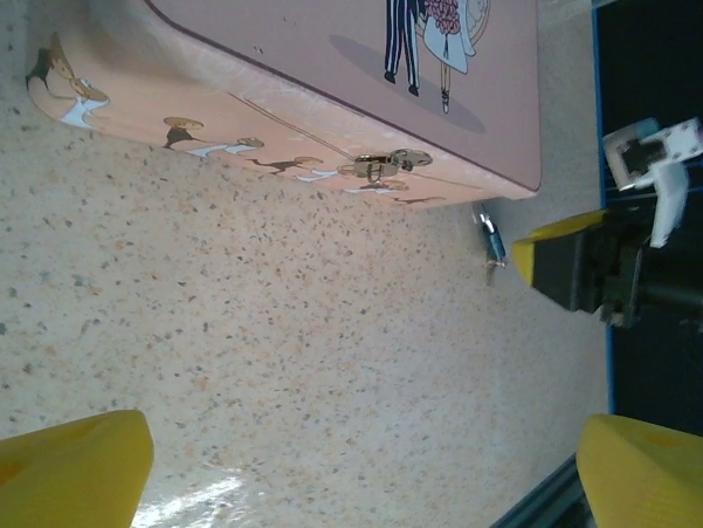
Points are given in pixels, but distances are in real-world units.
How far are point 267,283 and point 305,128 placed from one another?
0.292 feet

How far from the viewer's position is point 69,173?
0.164 m

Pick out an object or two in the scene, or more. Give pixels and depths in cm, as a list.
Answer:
- pink box (333, 59): 14.5 cm
- brass latch (386, 164): 20.6 cm

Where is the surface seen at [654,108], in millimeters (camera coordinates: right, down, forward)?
(466, -239, 690)

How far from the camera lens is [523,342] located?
446 millimetres

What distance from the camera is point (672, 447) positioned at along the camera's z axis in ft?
0.238

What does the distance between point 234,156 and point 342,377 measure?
0.444 ft

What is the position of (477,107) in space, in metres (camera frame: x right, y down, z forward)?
(0.060, -0.074, 0.215)

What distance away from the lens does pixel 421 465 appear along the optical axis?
312 millimetres

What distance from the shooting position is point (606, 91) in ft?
2.422

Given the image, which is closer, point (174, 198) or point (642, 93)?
point (174, 198)

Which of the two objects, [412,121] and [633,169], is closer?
[412,121]

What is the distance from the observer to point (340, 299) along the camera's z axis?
0.263 meters

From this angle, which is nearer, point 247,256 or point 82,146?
point 82,146

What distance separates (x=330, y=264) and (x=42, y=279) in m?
0.139

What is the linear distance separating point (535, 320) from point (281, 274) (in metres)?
0.333

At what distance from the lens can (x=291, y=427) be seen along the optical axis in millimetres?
231

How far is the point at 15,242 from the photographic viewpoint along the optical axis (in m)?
0.152
